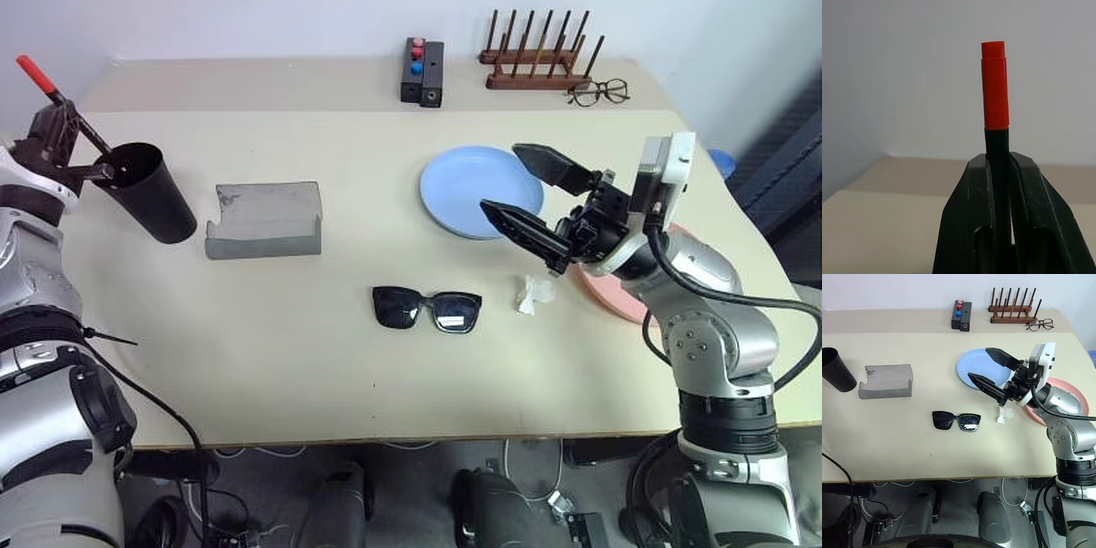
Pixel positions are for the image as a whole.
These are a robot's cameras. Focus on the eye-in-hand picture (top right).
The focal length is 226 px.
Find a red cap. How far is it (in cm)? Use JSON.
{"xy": [995, 86], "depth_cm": 9.2}
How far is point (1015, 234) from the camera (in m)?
0.068
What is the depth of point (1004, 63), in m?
0.093
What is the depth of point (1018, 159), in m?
0.088
